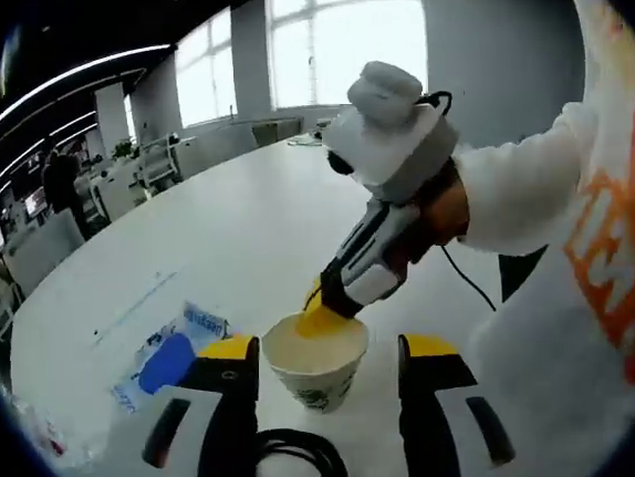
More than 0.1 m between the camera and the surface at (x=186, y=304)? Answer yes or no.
Yes.
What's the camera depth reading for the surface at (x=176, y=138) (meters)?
2.62 m.
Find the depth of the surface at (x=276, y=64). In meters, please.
2.15 m.
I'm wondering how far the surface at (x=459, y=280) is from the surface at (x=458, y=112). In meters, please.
1.88 m.
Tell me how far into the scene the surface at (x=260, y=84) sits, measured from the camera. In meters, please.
2.34 m.
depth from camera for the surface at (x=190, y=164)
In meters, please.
2.88 m.
